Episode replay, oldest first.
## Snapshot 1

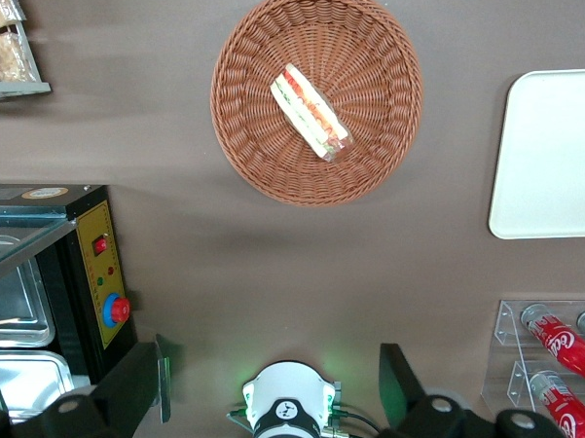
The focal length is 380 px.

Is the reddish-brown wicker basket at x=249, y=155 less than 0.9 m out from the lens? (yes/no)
yes
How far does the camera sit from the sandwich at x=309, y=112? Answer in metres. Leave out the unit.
0.492
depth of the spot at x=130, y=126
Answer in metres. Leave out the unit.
0.602
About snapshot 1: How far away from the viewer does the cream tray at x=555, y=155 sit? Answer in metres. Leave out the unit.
0.588
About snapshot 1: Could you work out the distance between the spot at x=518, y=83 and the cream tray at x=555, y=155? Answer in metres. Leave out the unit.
0.133
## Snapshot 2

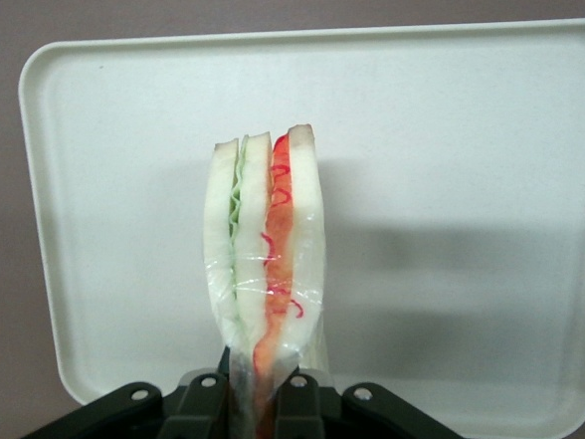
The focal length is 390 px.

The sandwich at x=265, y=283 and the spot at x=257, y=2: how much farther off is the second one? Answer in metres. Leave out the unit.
0.104
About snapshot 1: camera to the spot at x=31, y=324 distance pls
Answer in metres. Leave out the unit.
0.592
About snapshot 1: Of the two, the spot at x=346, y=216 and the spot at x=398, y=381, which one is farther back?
spot at x=346, y=216
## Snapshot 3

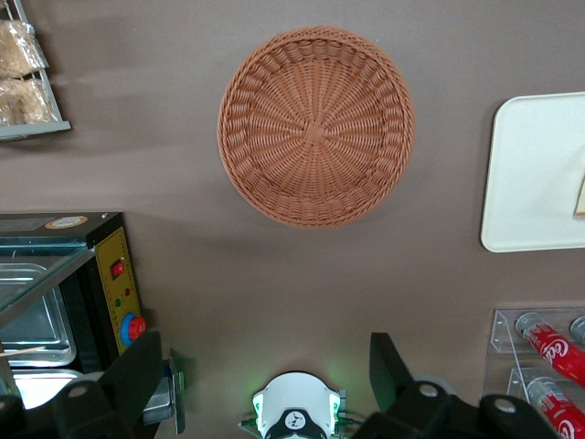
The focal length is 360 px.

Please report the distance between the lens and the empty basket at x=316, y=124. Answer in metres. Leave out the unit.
0.565
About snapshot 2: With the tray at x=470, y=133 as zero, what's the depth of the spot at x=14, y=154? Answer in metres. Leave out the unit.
0.043
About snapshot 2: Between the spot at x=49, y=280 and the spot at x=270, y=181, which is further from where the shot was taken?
spot at x=49, y=280
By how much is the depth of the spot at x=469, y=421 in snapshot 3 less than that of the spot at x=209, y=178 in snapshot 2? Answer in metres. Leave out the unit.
0.058
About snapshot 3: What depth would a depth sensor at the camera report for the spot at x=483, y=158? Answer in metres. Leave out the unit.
0.589
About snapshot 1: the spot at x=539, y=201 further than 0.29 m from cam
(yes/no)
yes
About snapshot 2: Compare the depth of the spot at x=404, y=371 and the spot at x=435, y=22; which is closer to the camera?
spot at x=435, y=22
